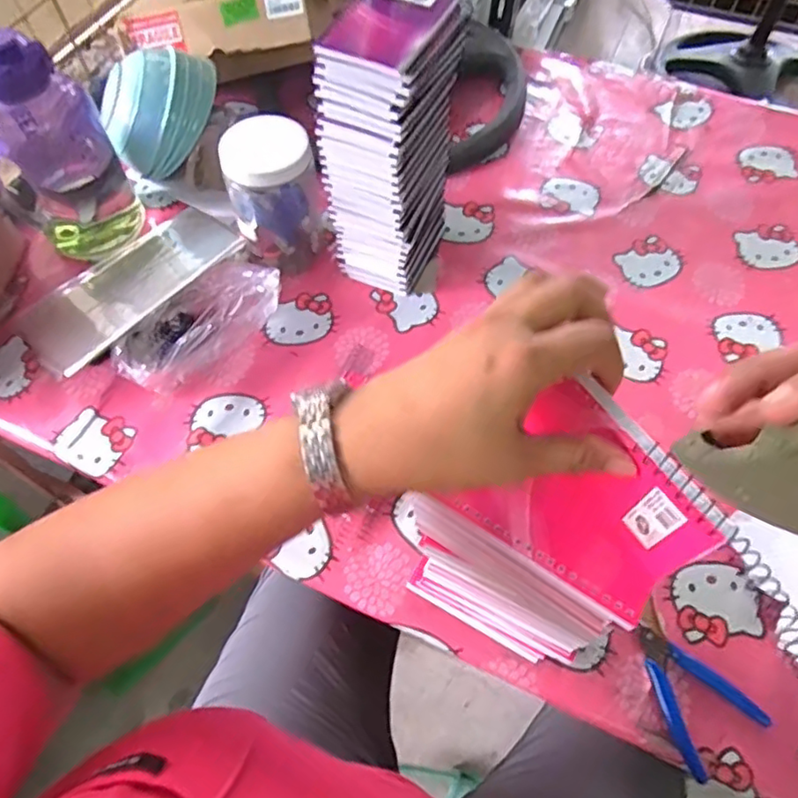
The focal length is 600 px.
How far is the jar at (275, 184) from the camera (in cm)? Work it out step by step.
Edges: (256, 114), (295, 272)
Real size ≈ 19.3 cm
Size in pixels = √((295 - 256)² + (272 - 114)²) = 163 px
Distance from the camera = focal length × real size / size in pixels = 600 × 19.3 / 163 = 71.0 cm
